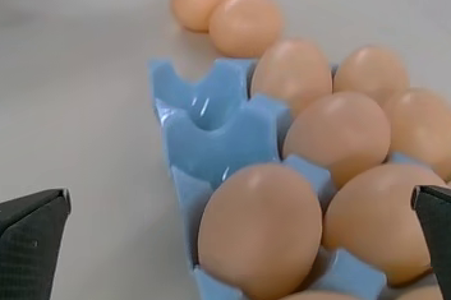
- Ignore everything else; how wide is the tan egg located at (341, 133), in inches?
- Around 1.6 inches.
